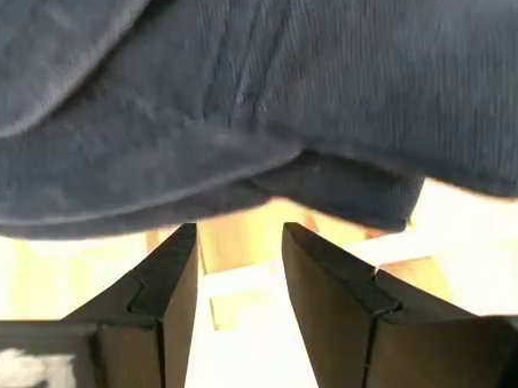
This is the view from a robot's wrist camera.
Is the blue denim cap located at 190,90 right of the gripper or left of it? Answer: Left.
